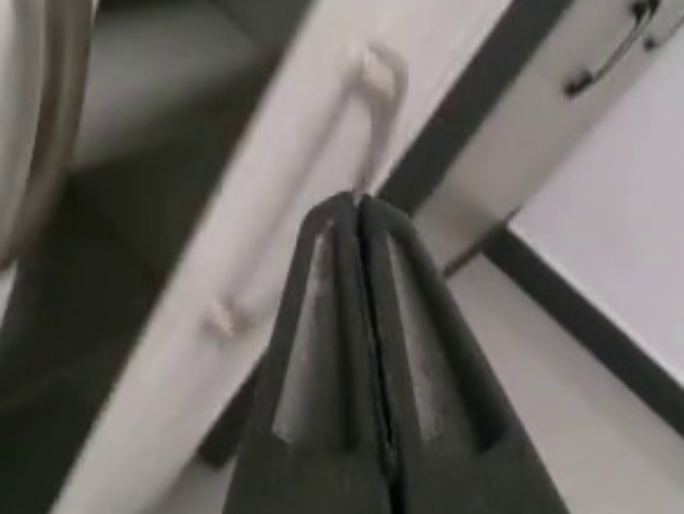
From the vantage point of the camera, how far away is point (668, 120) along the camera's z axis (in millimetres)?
1290

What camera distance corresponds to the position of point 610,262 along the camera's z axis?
1.44 m

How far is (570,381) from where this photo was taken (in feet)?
4.78

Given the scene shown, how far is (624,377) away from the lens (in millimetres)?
1497

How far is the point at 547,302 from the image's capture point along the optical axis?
5.003 ft

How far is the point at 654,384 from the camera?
147.5cm

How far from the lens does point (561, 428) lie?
137.0 centimetres

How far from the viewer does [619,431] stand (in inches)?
57.13

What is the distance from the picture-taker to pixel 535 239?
149.1cm
